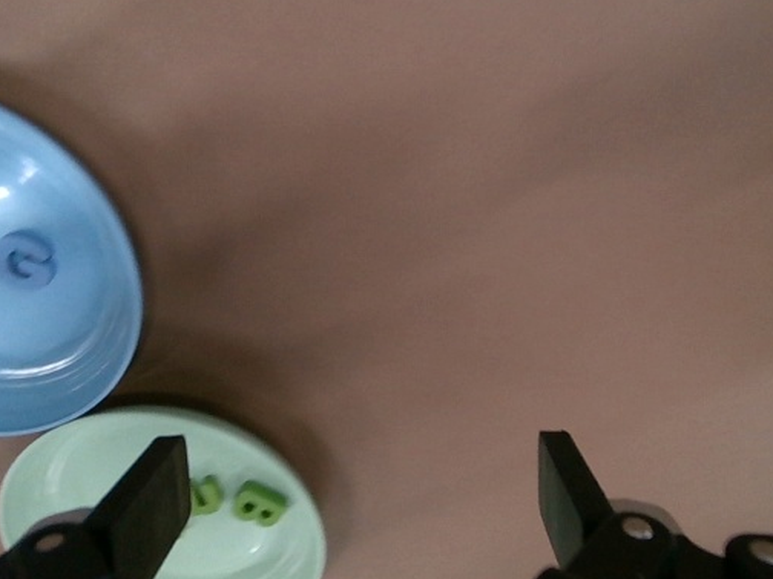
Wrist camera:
Input: The blue plate at 25,273 sits toward which compass direction, west or east, if this photo was taken with the camera level and looking south?
Output: East
Input: Is the left half of the image free of the part of the green plate at 72,464?
Output: No
Input: Suppose I mirror this picture across its vertical axis. Would the blue plate at 25,273 then appear on the left or right?
Output: Right
